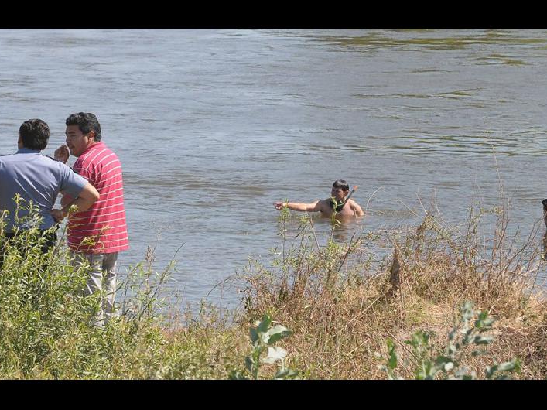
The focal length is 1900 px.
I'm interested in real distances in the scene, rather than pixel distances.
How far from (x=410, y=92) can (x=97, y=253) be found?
4605cm

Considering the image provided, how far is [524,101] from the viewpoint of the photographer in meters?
54.7

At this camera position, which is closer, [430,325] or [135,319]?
[135,319]

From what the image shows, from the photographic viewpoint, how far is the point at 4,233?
11135 mm

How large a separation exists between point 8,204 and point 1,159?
289 millimetres

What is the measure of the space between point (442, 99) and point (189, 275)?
33.9m

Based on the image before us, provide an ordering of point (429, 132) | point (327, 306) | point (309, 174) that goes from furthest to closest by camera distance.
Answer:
point (429, 132) > point (309, 174) > point (327, 306)

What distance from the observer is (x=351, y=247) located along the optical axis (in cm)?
1481

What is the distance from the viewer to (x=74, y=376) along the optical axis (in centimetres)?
961

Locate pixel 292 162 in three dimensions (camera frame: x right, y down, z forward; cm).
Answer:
(39, -90, 3962)

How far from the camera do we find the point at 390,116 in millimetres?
50825

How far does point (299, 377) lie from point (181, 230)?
59.1 ft

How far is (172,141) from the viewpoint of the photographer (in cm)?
4389

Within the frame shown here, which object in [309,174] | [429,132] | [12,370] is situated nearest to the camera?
[12,370]

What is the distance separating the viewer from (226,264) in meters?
24.4

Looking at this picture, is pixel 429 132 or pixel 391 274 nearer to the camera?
pixel 391 274

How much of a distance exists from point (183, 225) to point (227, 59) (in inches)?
1727

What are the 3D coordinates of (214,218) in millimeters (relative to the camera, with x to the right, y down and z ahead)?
(-954, 220, 30804)

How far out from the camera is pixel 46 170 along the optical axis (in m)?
12.1

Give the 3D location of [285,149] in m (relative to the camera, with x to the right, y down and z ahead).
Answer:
(0.27, -1.23, 42.16)

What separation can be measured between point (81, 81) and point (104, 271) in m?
49.2

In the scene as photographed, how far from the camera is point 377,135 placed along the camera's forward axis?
45.7 meters

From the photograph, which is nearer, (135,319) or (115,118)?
(135,319)
